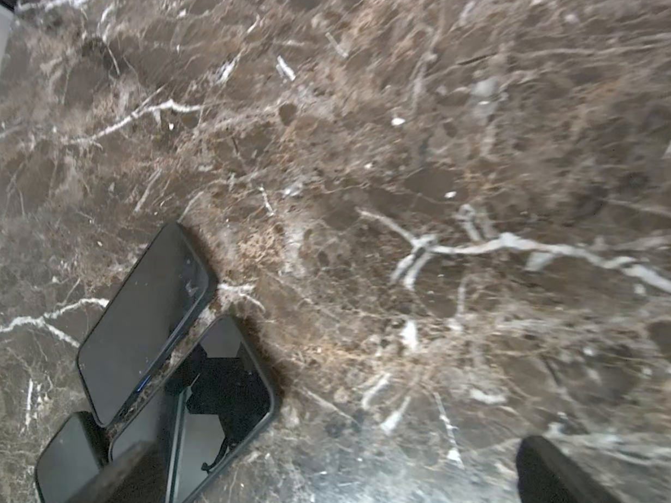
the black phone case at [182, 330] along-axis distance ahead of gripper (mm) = 150
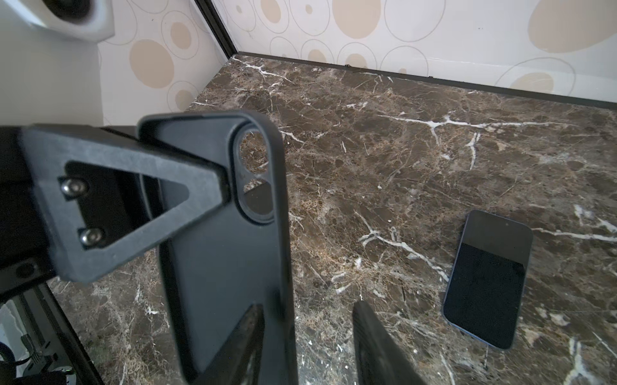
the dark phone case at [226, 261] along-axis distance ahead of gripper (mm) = 16
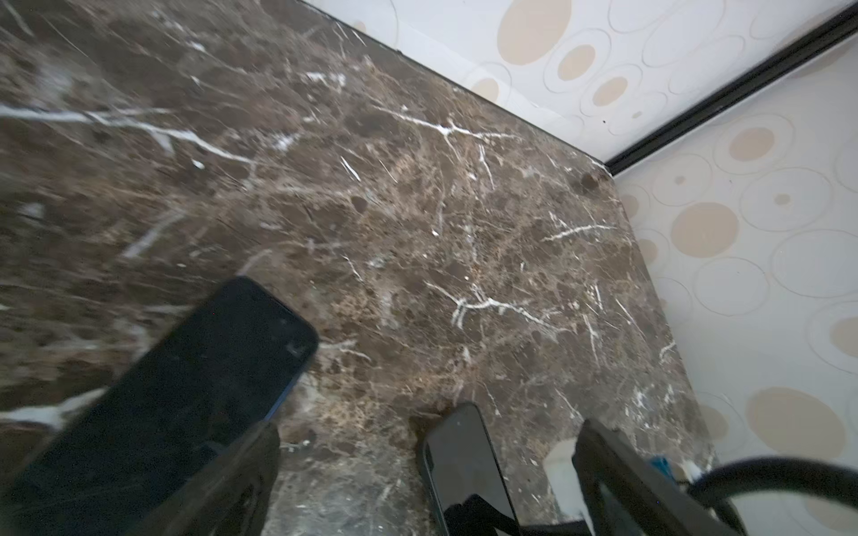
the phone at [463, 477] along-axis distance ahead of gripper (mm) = 83
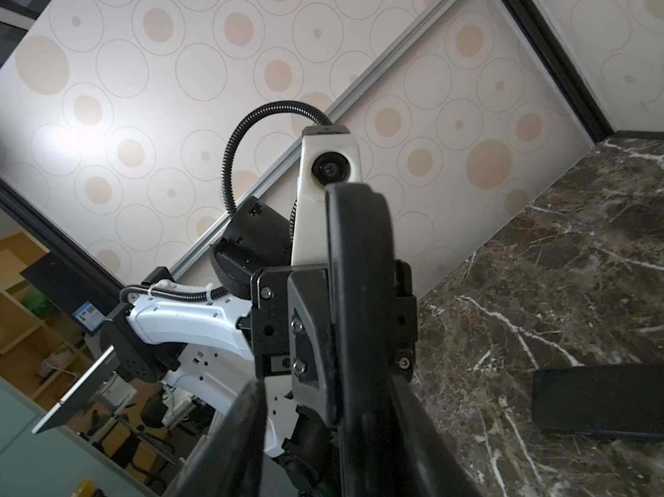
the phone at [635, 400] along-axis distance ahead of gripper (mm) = 154
